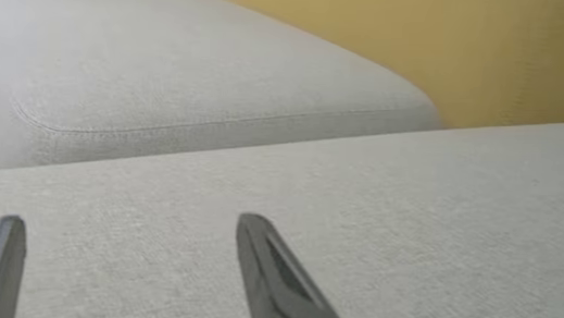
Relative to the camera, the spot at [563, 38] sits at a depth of 731 millimetres.
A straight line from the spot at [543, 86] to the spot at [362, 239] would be 542 millimetres long.
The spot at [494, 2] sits 758 millimetres from the camera.
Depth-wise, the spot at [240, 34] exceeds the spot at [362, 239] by 498 millimetres.
